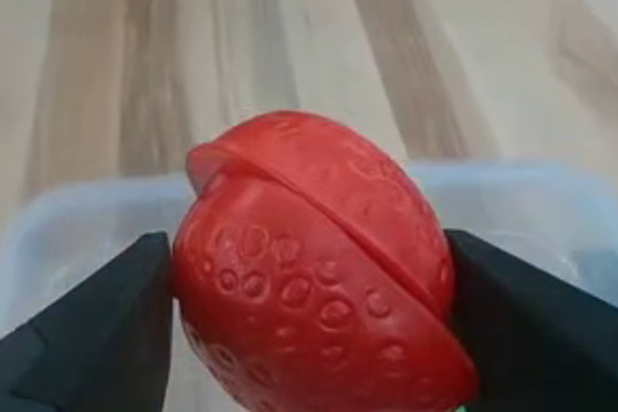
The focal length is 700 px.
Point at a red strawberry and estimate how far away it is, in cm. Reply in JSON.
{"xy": [318, 274], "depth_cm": 8.5}
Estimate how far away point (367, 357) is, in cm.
8.4
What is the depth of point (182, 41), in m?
0.378
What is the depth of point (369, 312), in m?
0.084
